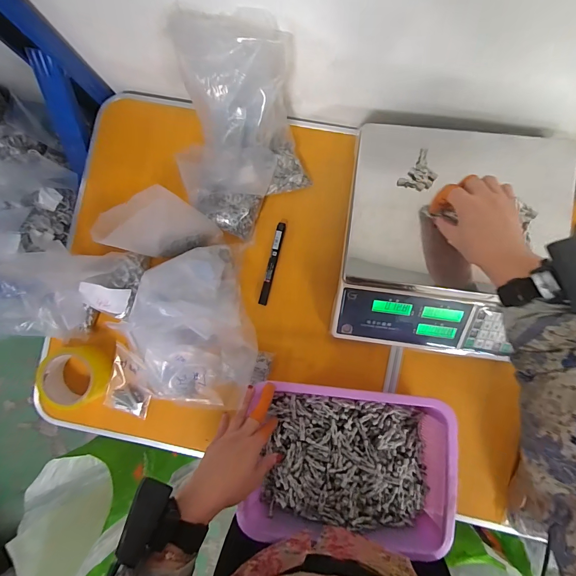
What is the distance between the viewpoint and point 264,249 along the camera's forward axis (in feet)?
1.962

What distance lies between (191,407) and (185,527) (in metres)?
0.248

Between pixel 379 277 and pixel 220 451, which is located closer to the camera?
pixel 220 451

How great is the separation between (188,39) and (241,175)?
184 mm

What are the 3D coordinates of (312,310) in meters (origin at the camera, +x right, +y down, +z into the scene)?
(0.043, 0.040, 0.600)

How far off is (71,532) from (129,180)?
2.647 ft

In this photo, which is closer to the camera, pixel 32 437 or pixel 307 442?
pixel 307 442

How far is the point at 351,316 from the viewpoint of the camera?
0.527 metres

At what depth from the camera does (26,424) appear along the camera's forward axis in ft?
4.296

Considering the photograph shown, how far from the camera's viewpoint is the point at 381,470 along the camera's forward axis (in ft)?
1.649

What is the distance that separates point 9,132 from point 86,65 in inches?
10.14

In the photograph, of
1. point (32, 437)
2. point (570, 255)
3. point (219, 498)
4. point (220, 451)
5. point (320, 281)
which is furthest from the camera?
point (32, 437)

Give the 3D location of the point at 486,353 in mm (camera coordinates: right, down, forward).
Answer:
(306, 101, 528)

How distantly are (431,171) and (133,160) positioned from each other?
49.1 cm

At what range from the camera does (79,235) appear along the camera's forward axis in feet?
1.946

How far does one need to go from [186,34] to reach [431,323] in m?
0.507

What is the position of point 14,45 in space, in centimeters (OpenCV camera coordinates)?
(-40.1, -35.6, 50.3)

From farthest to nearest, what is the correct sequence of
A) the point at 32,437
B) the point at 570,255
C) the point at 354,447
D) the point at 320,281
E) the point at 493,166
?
the point at 32,437, the point at 320,281, the point at 354,447, the point at 493,166, the point at 570,255

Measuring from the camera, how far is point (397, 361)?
1.854 ft

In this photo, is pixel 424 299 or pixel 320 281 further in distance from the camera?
pixel 320 281

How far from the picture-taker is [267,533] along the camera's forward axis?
0.491 meters

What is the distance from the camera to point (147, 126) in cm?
59.4

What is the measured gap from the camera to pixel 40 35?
49.0 centimetres
